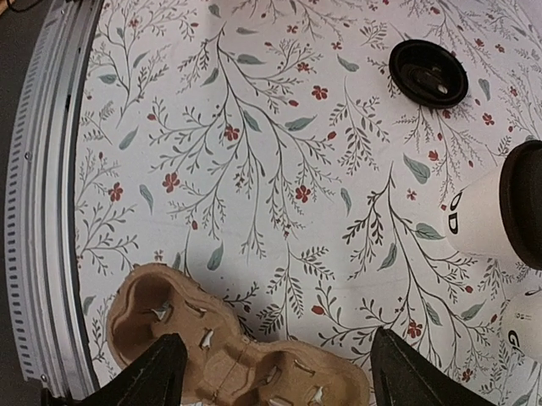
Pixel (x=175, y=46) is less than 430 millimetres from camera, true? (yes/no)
Yes

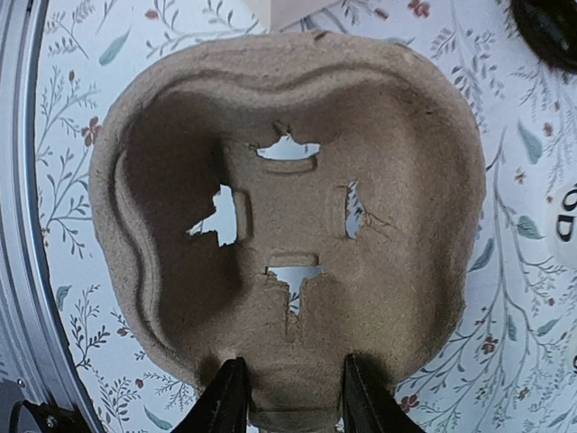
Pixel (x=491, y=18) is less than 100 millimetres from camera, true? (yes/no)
No

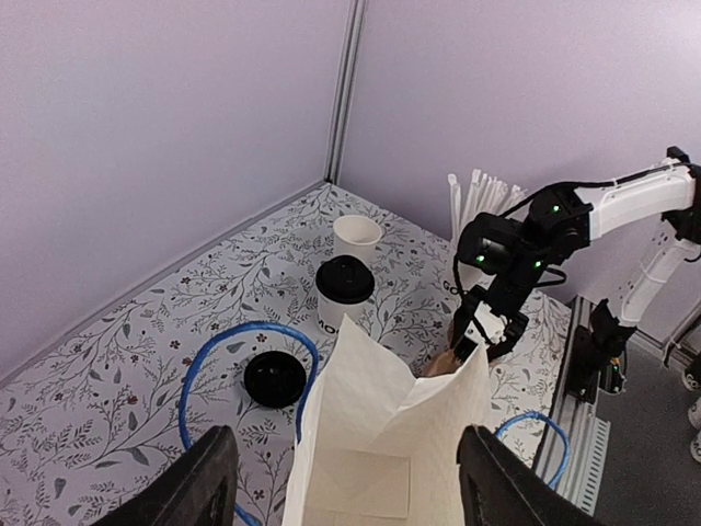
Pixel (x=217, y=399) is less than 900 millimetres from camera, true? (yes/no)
Yes

